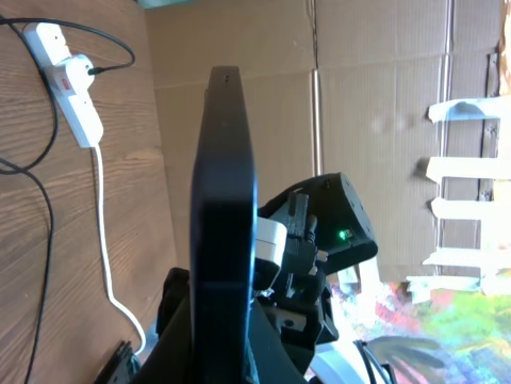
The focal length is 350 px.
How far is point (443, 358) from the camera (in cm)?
101.4
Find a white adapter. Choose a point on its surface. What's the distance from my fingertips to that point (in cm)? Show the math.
Where the fingertips would meet: pixel (201, 315), depth ≈ 9.5 cm
White adapter: pixel (66, 67), depth ≈ 50.1 cm
Forward = object depth − fingertip depth = 50.1 − 9.5 = 40.6 cm
Right of the fingertips ≈ -20.1 cm
Down from the fingertips ≈ -21.5 cm
Straight-line distance = √(forward² + right² + down²) = √(40.6² + (-20.1)² + (-21.5)²) = 50.1 cm
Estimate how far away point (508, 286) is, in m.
0.925
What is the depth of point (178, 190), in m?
1.053
